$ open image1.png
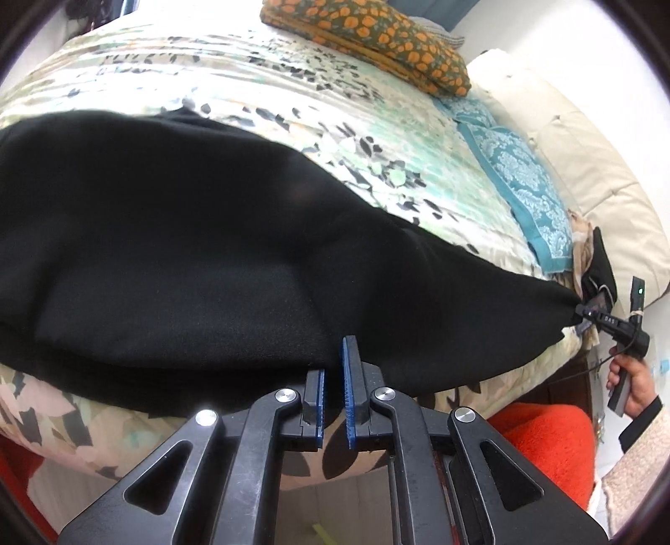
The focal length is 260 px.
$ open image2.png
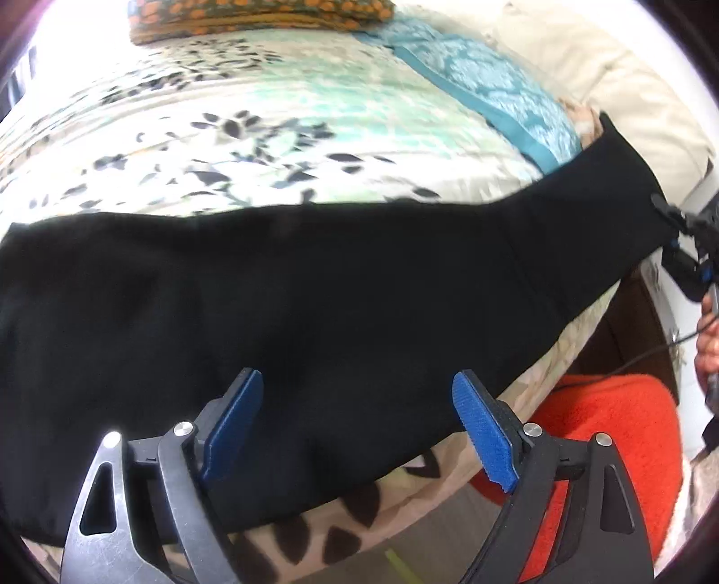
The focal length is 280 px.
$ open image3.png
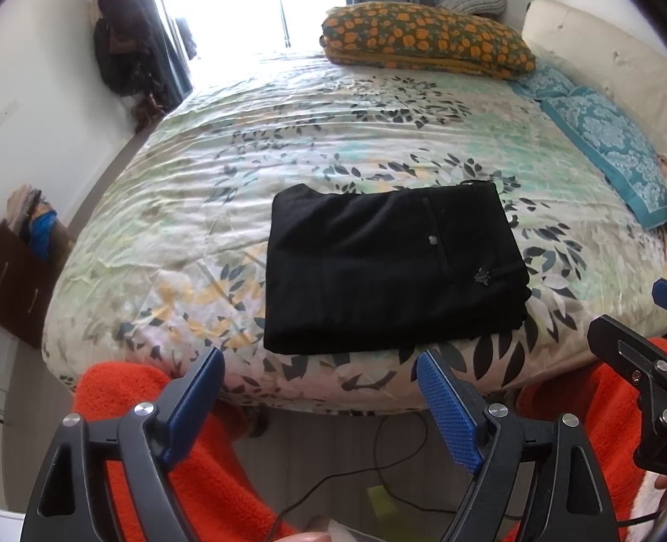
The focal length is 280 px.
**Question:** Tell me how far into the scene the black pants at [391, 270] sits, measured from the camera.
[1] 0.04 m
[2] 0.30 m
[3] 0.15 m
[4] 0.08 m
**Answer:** [2] 0.30 m

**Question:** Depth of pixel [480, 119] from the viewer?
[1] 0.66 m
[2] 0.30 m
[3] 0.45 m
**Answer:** [1] 0.66 m

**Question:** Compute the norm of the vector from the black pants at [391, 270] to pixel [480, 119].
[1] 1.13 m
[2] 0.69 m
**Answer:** [2] 0.69 m

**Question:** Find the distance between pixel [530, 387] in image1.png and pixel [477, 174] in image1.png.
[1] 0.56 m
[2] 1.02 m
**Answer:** [1] 0.56 m

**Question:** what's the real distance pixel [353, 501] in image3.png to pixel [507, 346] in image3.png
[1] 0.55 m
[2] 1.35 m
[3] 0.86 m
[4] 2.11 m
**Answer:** [1] 0.55 m

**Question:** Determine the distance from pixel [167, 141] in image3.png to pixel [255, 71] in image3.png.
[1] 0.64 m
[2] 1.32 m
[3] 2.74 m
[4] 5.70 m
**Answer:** [1] 0.64 m

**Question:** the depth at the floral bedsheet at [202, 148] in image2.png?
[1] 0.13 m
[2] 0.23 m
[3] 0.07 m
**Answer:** [2] 0.23 m

